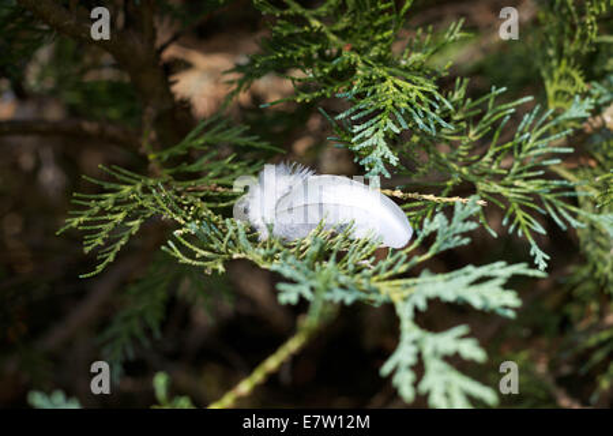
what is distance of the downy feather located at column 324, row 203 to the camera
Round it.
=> ~23 centimeters
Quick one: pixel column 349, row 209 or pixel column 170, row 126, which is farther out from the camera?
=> pixel column 170, row 126
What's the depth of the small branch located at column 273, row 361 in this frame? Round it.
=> ~24 centimeters
